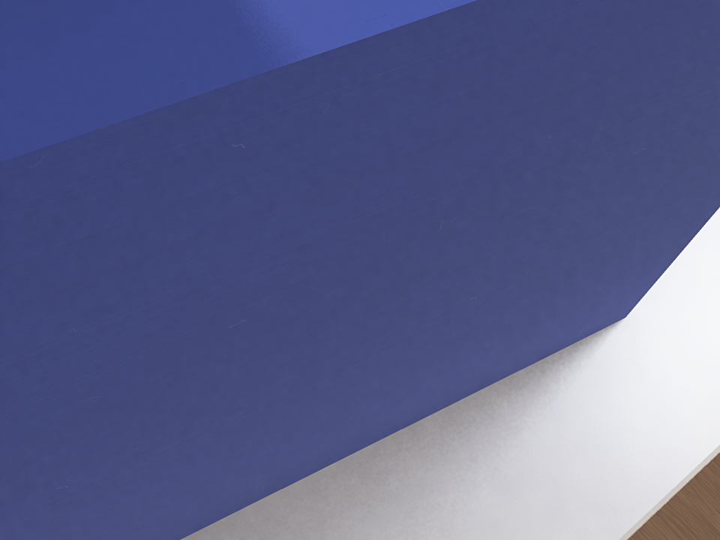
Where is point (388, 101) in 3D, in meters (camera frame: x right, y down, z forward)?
(0.007, -0.042, 0.497)

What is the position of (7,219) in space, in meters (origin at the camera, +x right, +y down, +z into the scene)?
(-0.074, -0.011, 0.424)

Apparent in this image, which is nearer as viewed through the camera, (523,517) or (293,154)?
(293,154)

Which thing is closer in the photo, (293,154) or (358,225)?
(293,154)

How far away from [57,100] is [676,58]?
251 millimetres

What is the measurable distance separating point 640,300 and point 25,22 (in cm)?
47.1

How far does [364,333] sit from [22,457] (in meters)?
0.139

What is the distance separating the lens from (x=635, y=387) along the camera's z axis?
0.841 metres

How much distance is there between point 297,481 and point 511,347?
100 mm

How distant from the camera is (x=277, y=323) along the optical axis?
588mm

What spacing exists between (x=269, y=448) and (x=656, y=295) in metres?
0.248

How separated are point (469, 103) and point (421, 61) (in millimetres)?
46

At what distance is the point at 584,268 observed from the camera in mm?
749

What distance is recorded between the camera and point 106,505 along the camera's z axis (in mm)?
635

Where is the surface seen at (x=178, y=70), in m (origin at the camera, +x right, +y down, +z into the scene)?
(-0.039, -0.043, 0.432)

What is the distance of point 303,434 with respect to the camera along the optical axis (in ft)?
2.314

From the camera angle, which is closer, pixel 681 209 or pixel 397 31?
pixel 397 31

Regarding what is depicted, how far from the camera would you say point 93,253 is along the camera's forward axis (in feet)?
1.528

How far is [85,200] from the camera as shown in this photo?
44.0cm

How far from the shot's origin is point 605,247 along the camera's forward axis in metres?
0.743

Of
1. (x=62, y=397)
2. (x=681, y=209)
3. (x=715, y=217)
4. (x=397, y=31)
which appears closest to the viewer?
(x=397, y=31)

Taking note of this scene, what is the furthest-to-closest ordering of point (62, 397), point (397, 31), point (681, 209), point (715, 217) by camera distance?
point (715, 217)
point (681, 209)
point (62, 397)
point (397, 31)

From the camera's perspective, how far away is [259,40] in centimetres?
44.5
